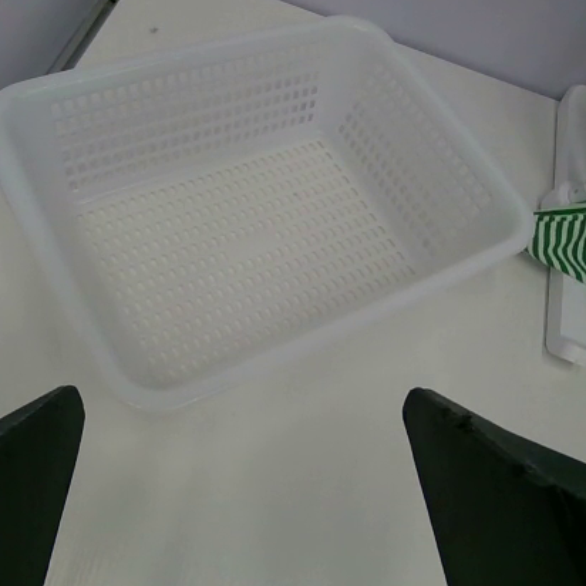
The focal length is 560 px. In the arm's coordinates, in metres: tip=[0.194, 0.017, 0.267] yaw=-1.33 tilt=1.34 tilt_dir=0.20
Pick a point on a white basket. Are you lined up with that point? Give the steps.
White basket: at (229, 201)
Going straight down, the gripper lands at: (184, 530)
Error right in the image ≈ 0.020 m
Error up in the image ≈ 0.283 m
Image right, in the arm's axes = (cos(yaw), sin(yaw)) = (cos(-1.33), sin(-1.33)) = (0.238, -0.971)
Image up, in the arm's axes = (-sin(yaw), cos(yaw)) = (0.971, 0.238)
Move = error right × image right + error up × image up = 0.020 × (0.238, -0.971) + 0.283 × (0.971, 0.238) = (0.280, 0.048) m
Goal = tip + move = (0.194, 0.017) + (0.280, 0.048) = (0.474, 0.065) m
Length of the move = √(0.280² + 0.048²) = 0.284 m
Lined up (within 0.02 m)? 0.284 ≥ 0.02, so no
